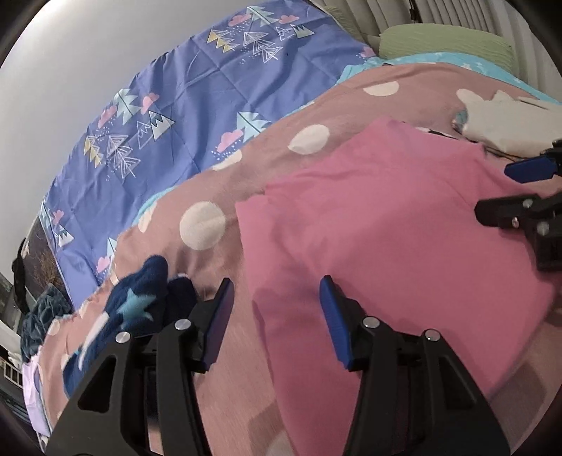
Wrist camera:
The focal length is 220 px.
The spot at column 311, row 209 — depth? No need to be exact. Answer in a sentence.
The camera sees the spot at column 311, row 209 at a depth of 19 centimetres.

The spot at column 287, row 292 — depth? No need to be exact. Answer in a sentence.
The camera sees the spot at column 287, row 292 at a depth of 12 centimetres.

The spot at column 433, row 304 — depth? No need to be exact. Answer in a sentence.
The camera sees the spot at column 433, row 304 at a depth of 8 centimetres.

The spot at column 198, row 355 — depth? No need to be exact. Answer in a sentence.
The camera sees the spot at column 198, row 355 at a depth of 6 centimetres.

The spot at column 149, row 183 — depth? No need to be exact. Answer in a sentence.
The camera sees the spot at column 149, row 183 at a depth of 58 centimetres.

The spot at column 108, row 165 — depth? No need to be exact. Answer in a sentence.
The camera sees the spot at column 108, row 165 at a depth of 53 centimetres.

